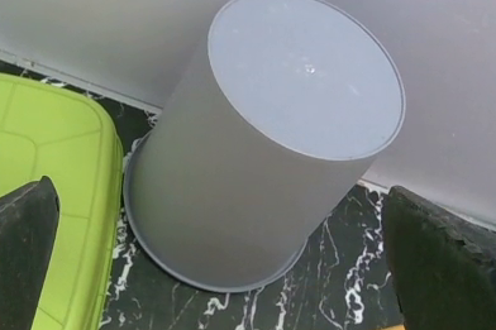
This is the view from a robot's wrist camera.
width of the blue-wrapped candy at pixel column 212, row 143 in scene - not in this picture
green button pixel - no green button in view
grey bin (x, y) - column 267, row 149
